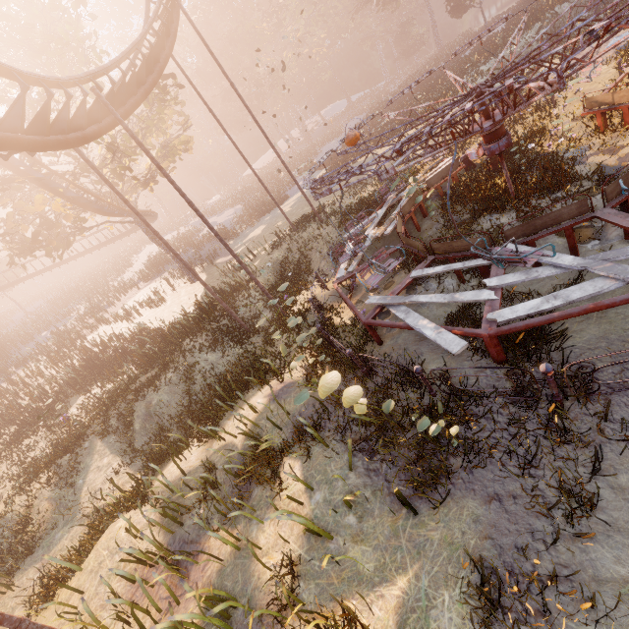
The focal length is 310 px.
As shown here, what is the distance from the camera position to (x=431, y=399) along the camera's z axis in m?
5.80

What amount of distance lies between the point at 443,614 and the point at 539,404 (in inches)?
132

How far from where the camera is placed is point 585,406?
14.8ft

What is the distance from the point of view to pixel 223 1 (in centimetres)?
4966

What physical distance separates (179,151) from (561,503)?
31.0 meters

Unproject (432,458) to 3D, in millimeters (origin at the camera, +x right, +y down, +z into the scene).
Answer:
(2073, 2520, 5504)

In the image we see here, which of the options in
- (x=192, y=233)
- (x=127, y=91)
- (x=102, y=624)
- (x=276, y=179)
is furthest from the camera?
(x=276, y=179)

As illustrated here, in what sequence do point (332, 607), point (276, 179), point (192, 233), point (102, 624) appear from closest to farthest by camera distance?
point (332, 607)
point (102, 624)
point (192, 233)
point (276, 179)

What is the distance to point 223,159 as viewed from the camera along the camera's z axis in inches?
2586

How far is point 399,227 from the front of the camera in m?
10.7

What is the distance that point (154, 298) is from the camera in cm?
2672

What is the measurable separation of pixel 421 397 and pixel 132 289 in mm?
32989

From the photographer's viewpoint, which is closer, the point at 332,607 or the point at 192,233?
the point at 332,607

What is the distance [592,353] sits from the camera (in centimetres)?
526

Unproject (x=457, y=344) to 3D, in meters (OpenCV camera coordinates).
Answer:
(2.62, 0.55, 5.77)

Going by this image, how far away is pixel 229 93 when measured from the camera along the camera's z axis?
50.4 meters

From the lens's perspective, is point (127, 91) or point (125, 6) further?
point (125, 6)

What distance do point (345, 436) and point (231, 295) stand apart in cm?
1069

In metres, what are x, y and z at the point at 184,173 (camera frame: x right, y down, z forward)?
(-25.13, -27.21, 60.69)

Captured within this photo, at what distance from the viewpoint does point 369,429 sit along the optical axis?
22.8 ft

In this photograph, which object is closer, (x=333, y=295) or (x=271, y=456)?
(x=271, y=456)

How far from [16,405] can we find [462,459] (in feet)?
78.5

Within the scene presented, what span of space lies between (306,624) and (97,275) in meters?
53.8
